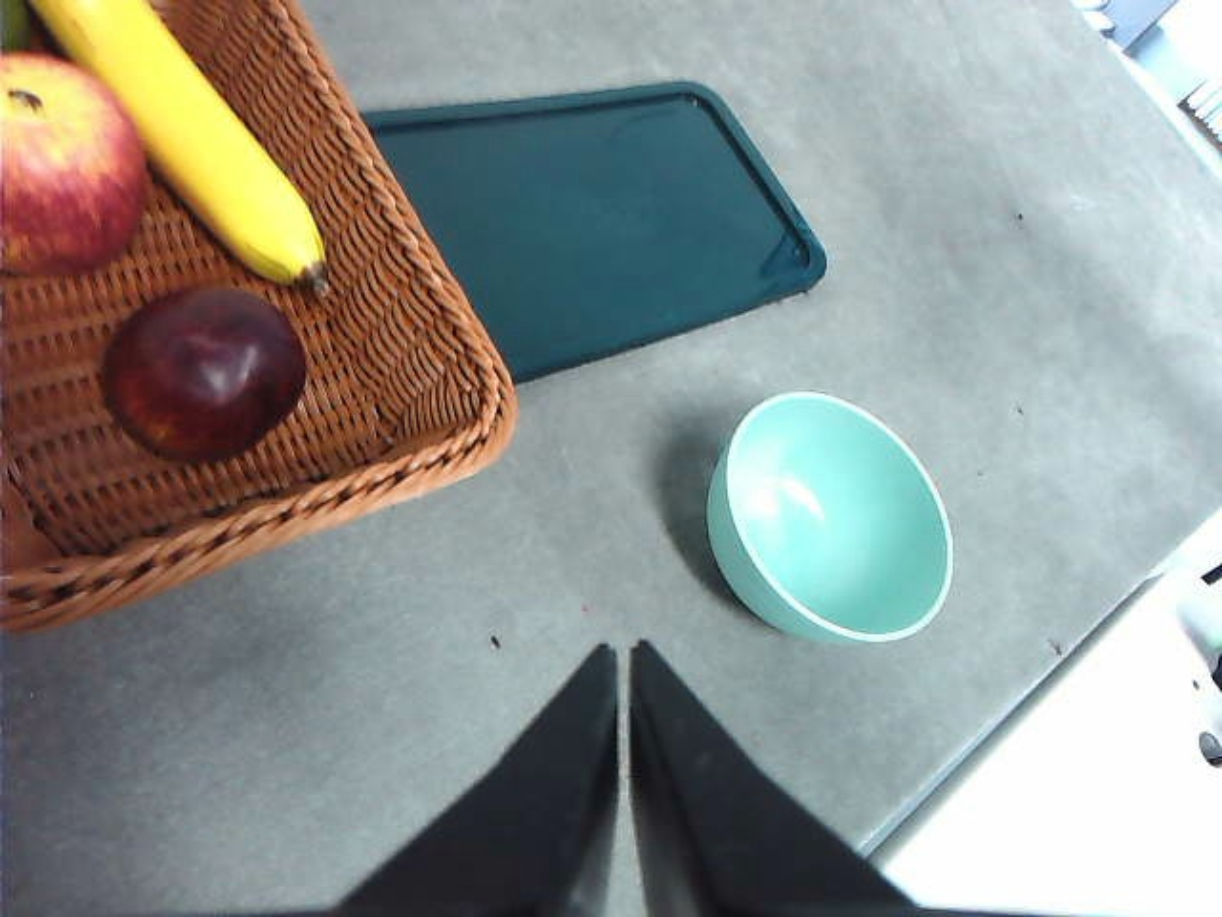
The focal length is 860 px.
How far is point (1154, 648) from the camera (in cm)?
51.1
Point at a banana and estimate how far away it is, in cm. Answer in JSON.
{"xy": [193, 134], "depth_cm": 34.2}
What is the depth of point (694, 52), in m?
0.59
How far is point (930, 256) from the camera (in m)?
0.60
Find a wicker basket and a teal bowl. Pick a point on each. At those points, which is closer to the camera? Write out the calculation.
Wicker basket: at (411, 335), depth ≈ 35.3 cm
Teal bowl: at (835, 518), depth ≈ 45.1 cm
Comparison: 35.3 < 45.1
Closer to the camera: wicker basket
